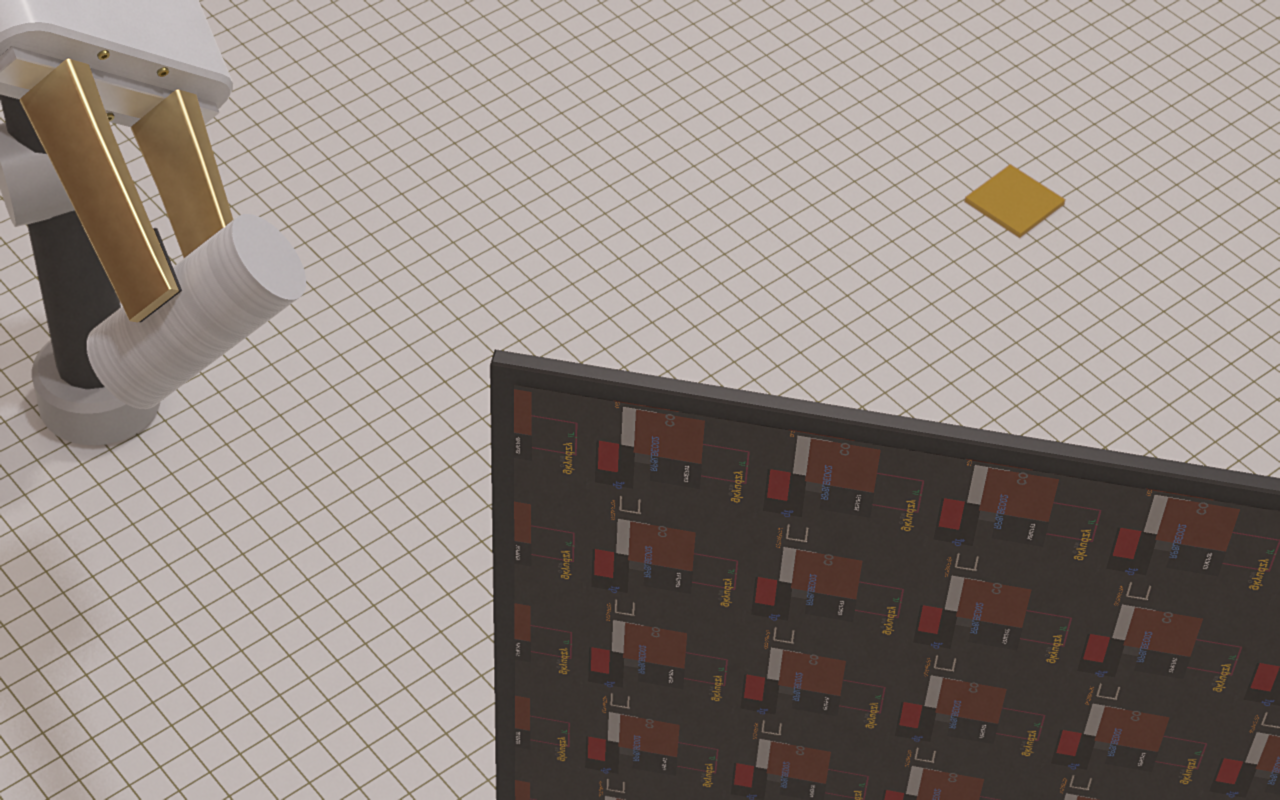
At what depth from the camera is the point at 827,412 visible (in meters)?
0.877

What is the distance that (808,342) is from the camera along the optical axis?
4.852 ft

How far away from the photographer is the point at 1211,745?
3.186ft

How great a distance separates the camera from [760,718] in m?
1.015

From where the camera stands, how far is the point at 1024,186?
1.571 metres

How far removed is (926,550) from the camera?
0.917 metres

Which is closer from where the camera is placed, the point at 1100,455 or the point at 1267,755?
the point at 1100,455

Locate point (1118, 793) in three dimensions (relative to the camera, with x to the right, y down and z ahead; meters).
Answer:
(0.195, 0.160, 1.006)

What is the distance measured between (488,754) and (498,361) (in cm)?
43.5

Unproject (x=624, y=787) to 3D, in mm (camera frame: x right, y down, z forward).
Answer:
(-7, 168, 1071)

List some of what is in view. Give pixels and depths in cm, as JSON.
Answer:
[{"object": "cylinder", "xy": [200, 314], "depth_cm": 93.3}]

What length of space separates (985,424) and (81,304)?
0.518 metres

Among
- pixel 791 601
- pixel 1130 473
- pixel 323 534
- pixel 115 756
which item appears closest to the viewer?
pixel 1130 473

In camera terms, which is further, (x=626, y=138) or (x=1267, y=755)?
(x=626, y=138)

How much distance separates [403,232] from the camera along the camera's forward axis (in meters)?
1.529

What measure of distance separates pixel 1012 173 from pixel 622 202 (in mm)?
251

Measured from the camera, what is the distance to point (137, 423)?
140.3 cm

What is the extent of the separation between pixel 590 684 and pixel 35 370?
51.3 cm
